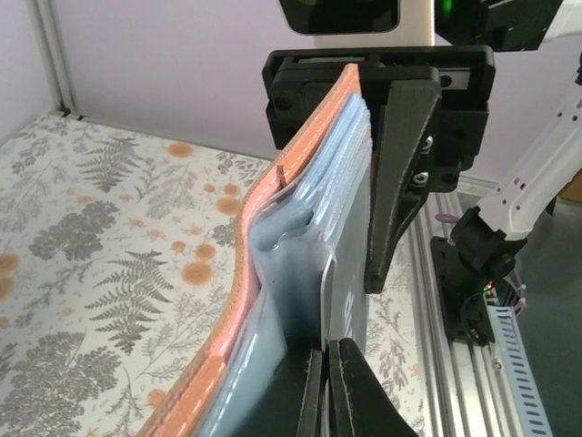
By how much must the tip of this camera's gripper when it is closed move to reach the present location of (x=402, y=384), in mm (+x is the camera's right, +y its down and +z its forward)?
(132, 175, 392)

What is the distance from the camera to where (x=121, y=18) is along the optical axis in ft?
2.324

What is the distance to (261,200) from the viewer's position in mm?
87

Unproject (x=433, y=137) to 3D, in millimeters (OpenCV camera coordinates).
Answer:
(59, -34, 159)

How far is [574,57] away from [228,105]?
639mm

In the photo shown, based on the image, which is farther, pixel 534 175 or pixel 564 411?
pixel 564 411

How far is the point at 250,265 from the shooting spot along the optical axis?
0.267 feet

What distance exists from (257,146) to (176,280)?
0.395 meters

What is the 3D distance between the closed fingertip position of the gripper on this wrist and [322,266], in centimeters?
2.5

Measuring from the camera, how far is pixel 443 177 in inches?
7.55

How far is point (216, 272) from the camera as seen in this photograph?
0.570 m

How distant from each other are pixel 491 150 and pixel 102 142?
0.762 meters

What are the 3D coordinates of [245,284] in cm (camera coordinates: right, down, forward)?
(-0.9, 1.3, 7.9)

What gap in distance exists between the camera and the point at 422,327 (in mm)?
553

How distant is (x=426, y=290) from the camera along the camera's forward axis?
60.1 cm

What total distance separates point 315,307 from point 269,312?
0.012 meters

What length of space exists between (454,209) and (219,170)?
1.500 feet

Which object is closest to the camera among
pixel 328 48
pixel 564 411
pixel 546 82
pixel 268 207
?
pixel 268 207

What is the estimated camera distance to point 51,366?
44.9cm

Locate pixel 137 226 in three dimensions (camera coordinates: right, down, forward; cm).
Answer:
(-23.0, 1.2, 60.9)

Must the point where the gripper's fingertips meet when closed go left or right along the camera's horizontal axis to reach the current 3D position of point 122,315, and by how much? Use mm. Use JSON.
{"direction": "left", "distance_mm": 217}

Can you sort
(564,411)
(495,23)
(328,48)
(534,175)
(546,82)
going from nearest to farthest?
1. (328,48)
2. (495,23)
3. (534,175)
4. (564,411)
5. (546,82)

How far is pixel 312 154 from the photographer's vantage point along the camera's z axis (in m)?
0.101

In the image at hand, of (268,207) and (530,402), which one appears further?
(530,402)

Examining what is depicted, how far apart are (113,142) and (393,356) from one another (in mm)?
606

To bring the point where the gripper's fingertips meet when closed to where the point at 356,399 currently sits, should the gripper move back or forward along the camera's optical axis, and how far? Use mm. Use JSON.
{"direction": "back", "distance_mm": 32}

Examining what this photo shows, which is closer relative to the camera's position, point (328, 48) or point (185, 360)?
point (328, 48)
